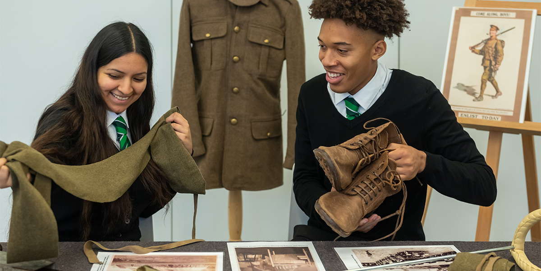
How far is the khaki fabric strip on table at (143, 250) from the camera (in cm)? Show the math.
Opposite edges: (83, 245), (204, 240)
Physical size ≈ 30.1 cm
Size in the image = √((204 - 83)² + (245 - 240)²) = 121 px
Focal length ≈ 450 px
Distance = focal length × physical size / size in the image = 450 × 30.1 / 121 = 111.9 cm
